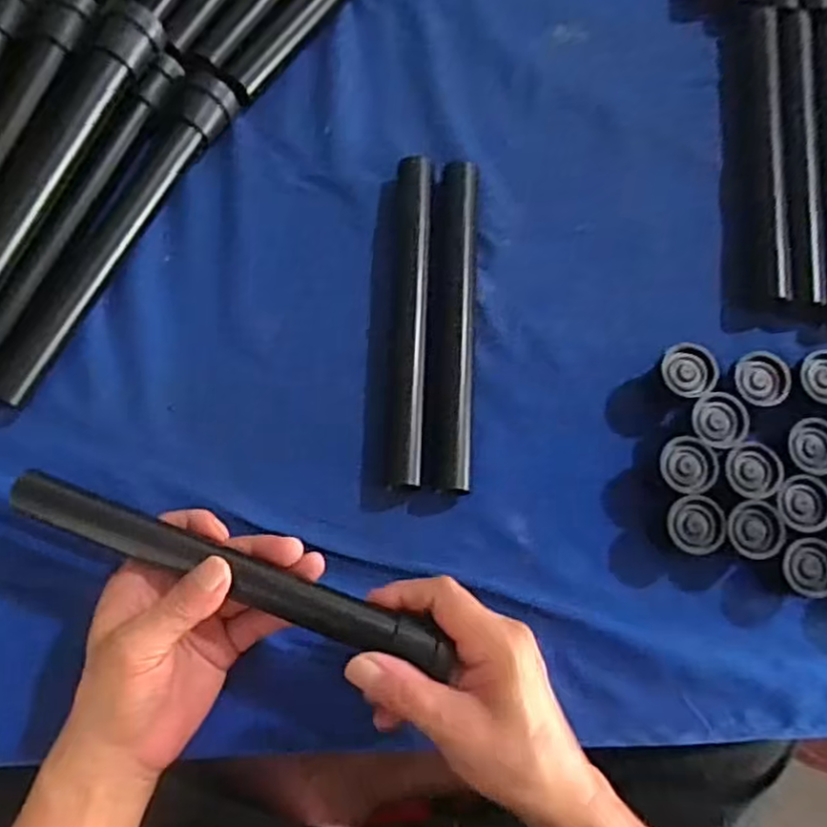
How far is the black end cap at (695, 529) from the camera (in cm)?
43.2
